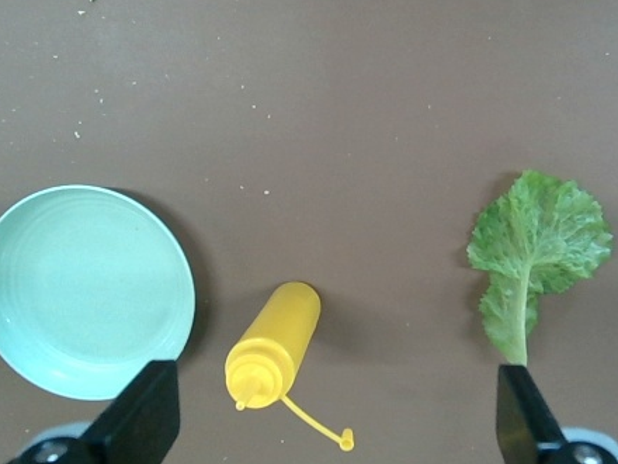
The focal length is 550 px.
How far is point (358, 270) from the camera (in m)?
0.499
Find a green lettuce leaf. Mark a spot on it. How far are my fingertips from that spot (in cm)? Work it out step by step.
Where the fingertips would meet: pixel (343, 376), depth ~ 16.4 cm
Green lettuce leaf: pixel (541, 238), depth ~ 47.2 cm
Forward = object depth - fingertip depth = 47.2 - 16.4 = 30.8 cm
Right of the fingertips ~ 15.2 cm
Down from the fingertips ~ -0.8 cm
Distance = sqrt(forward**2 + right**2 + down**2) = sqrt(30.8**2 + 15.2**2 + (-0.8)**2) = 34.4 cm
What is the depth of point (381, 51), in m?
0.473
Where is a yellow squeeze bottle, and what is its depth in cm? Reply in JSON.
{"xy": [264, 362], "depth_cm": 35.5}
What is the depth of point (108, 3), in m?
0.473
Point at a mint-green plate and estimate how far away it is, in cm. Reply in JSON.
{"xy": [86, 284], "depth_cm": 50.1}
